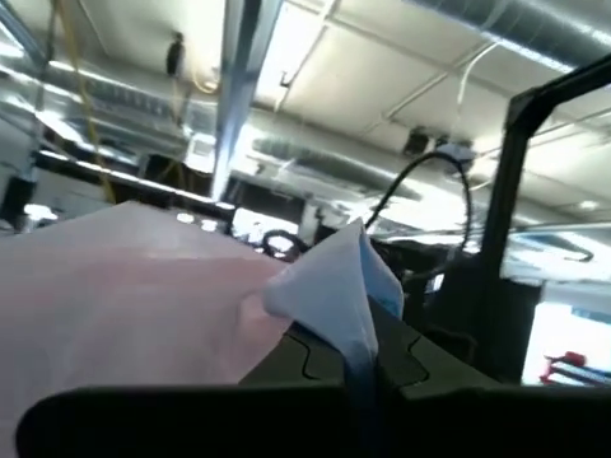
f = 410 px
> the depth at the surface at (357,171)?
about 194.0 inches
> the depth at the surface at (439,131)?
about 159.7 inches
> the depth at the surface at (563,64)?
about 82.5 inches
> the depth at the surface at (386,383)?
about 2.5 inches
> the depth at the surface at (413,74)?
about 131.2 inches
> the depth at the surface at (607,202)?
about 173.3 inches
